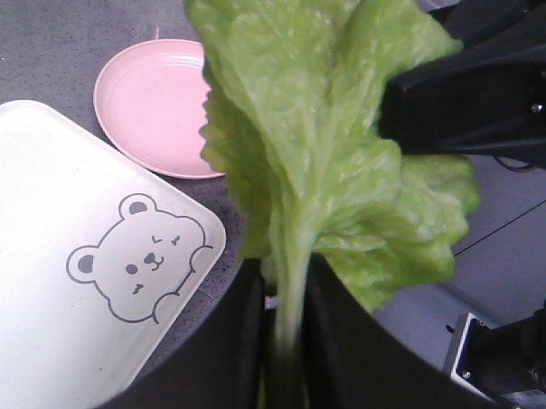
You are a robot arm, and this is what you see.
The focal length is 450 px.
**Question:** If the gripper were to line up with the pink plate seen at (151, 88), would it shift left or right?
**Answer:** left

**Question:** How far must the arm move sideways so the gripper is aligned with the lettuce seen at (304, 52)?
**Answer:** right by 0.7cm

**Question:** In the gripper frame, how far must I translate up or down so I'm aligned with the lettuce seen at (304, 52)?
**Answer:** up by 5.8cm

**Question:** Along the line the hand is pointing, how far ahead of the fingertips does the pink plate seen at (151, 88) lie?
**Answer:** 42.4cm

